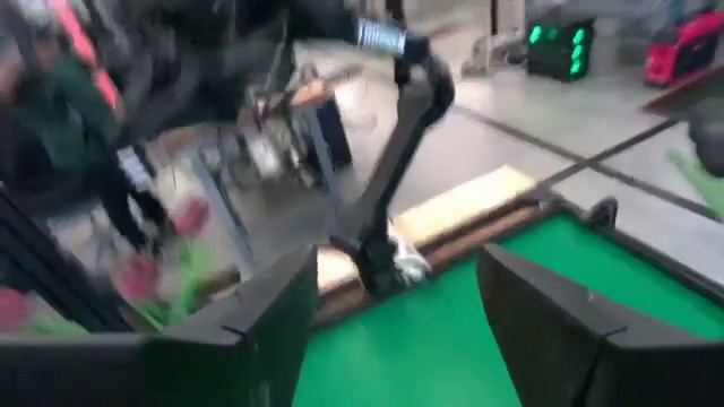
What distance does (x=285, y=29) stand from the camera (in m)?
0.38

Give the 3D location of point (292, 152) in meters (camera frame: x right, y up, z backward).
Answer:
(-0.470, 0.335, -2.546)

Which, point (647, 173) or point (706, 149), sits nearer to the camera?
point (706, 149)

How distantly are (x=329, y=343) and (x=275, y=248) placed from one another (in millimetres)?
1489

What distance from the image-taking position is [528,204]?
0.73 metres

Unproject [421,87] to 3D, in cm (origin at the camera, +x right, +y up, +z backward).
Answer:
(9.3, 17.3, -56.3)

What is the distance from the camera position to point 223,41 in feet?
0.98

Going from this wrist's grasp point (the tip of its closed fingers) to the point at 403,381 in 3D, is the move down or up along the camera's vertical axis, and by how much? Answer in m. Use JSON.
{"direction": "down", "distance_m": 0.229}

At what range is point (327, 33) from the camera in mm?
397

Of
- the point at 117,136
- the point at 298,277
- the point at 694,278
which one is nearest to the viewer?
the point at 298,277

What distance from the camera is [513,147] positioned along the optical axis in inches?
102.50

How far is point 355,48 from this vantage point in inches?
17.69

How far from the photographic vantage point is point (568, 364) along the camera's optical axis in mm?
66

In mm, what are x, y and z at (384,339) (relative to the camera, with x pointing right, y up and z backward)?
(36, -213, -562)

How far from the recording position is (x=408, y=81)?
0.57 metres

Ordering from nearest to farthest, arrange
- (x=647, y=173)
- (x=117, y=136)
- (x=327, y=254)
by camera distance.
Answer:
(x=117, y=136) < (x=327, y=254) < (x=647, y=173)

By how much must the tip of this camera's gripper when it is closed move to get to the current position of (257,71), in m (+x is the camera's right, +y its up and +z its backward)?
(-0.094, 0.123, -0.189)

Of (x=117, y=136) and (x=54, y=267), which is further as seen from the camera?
(x=54, y=267)

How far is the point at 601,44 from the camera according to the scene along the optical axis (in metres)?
3.35

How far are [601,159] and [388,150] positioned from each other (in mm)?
2189

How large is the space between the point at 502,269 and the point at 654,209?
7.065 ft

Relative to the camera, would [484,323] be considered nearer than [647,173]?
Yes

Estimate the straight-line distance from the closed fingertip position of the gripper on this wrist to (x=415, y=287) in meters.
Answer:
0.55

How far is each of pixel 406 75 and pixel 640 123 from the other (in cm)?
261.1

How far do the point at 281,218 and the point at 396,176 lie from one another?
1.74 m

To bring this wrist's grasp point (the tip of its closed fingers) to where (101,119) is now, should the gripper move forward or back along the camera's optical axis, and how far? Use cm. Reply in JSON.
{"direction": "forward", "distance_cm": 15.3}

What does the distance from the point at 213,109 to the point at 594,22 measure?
12.305ft
